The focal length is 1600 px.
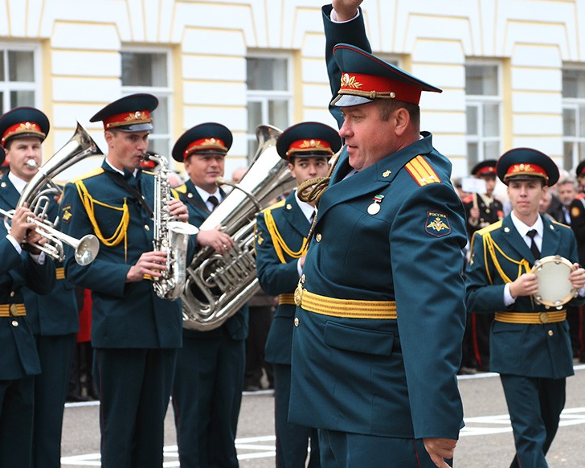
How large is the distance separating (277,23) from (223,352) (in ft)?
45.1

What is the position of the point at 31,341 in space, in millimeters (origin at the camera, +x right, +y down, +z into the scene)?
(-1376, 566, 8436)

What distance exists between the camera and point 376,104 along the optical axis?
5722 millimetres

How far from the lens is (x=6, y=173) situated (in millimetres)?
10315

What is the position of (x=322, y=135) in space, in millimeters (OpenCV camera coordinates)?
(179, -584, 9477)

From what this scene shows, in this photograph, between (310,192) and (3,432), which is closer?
(310,192)

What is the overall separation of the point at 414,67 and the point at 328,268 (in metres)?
19.7

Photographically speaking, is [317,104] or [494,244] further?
[317,104]

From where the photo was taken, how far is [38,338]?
32.7ft

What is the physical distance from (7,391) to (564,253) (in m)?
3.56

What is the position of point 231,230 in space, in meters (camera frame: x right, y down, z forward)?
(-0.40, -0.02, 10.66)

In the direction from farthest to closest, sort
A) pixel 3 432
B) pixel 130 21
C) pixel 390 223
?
pixel 130 21
pixel 3 432
pixel 390 223

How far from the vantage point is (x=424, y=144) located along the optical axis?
579 centimetres

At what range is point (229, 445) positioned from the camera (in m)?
10.0

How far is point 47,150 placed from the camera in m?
20.9

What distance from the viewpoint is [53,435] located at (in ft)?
32.2

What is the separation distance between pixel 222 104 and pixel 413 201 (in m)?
17.6

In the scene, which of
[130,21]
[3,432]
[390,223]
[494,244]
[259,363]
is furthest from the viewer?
[130,21]

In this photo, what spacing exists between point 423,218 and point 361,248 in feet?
0.91

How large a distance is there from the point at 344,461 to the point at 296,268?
3.52 meters

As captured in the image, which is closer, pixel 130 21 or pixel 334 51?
pixel 334 51

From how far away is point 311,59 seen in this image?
23.9m

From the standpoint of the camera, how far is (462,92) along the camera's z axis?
2593cm
